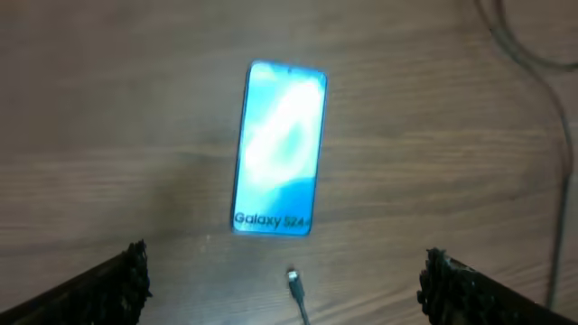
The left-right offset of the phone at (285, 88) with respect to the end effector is 0.3 cm to the left.
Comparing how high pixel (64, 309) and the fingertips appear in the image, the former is lower.
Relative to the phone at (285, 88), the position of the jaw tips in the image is lower.
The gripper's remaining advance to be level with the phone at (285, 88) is 20.0 cm.
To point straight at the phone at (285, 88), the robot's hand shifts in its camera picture up.
